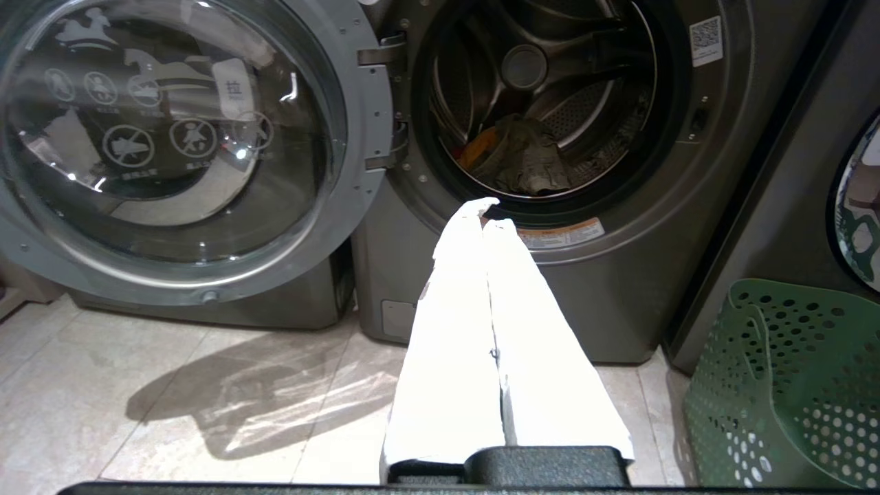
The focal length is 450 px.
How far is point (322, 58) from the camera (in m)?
0.585
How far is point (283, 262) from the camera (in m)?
0.716
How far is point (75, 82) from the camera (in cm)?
50.6
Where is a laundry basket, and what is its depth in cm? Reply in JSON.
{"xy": [784, 394], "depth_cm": 89.5}
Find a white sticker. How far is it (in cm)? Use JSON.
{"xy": [230, 73], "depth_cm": 56.2}
